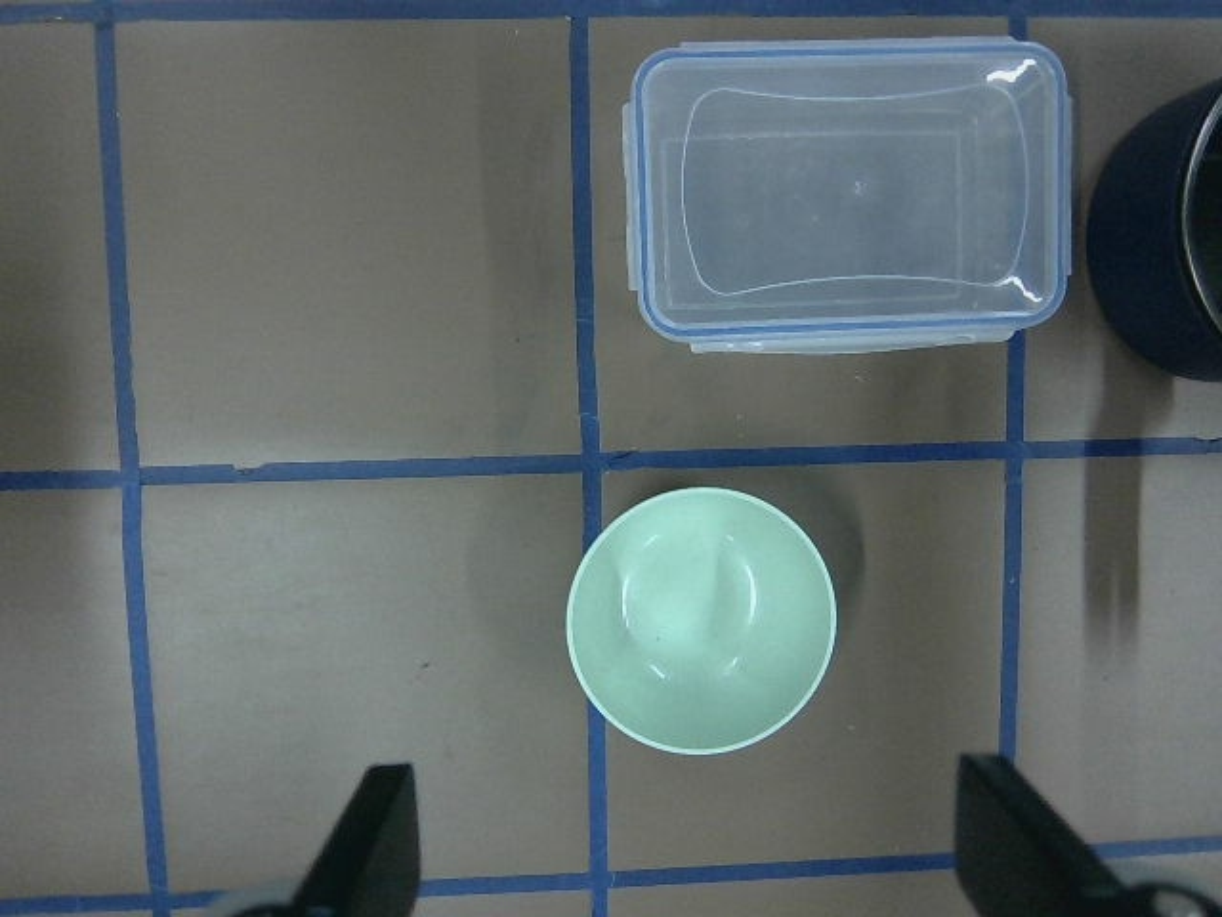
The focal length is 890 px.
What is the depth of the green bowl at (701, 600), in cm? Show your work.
True size ≈ 13.2 cm
Edge pixels: (568, 620), (835, 620)
Size in the image = 835 - 568 = 267 px
Depth = focal length · true size / size in the image = 890 · 13.2 / 267 = 44.0 cm
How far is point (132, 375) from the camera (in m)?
0.463
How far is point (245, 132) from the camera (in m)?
0.456
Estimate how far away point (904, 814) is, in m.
0.510
